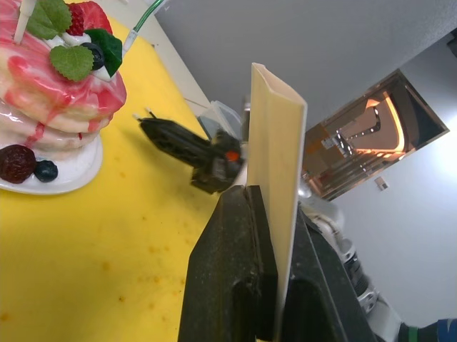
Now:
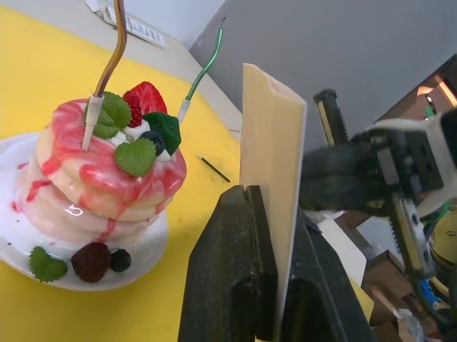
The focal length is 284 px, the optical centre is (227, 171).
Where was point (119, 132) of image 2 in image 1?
[57, 36]
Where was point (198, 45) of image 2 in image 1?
[164, 11]
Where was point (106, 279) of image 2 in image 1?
[28, 185]
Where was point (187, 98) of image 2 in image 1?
[135, 29]
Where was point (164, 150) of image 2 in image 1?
[103, 67]
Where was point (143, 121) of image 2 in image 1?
[84, 34]
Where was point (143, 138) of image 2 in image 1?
[81, 46]
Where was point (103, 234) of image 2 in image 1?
[30, 139]
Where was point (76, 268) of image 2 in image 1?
out of view
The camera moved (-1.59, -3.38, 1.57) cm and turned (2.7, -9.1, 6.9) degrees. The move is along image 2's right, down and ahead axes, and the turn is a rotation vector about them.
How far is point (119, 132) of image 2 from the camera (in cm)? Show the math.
Match in image 1: (57, 36)
Lens distortion: small
Corrected for the turn = (57, 36) rotated by (-2.7, 9.1, -6.9) degrees = (103, 78)
Disparity in y = 78 - 132 = -54 px
Pixels from centre = 78 - 171 = -93 px
Depth = (focal length × move down - pixels from centre × move ahead) / disparity = (284 × (-3.38) - (-93) × 1.57) / (-54) = (-959.92 - (-146.01)) / (-54) = -813.91 / (-54) = 15.1 cm
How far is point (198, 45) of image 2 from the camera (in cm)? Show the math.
Match in image 1: (164, 11)
Lens distortion: small
Corrected for the turn = (164, 11) rotated by (-2.7, 9.1, -6.9) degrees = (194, 38)
Disparity in y = 38 - 45 = -7 px, too small to triangulate
Depth ≈ 88.4 cm
